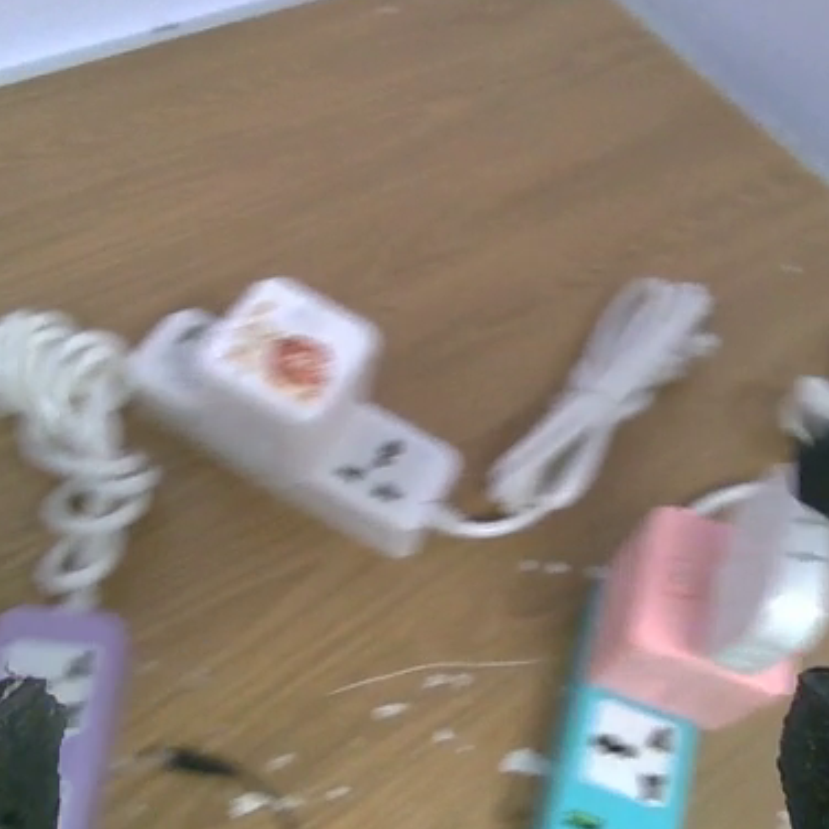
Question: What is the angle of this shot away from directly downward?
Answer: 33°

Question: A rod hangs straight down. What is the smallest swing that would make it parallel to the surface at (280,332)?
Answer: 88°

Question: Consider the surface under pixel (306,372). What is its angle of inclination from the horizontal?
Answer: 3°

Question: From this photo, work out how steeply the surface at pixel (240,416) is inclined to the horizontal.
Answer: 86°

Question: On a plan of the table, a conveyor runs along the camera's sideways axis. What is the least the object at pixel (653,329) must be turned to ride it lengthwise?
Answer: 48°

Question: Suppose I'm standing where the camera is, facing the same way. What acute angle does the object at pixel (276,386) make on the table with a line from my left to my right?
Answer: 12°

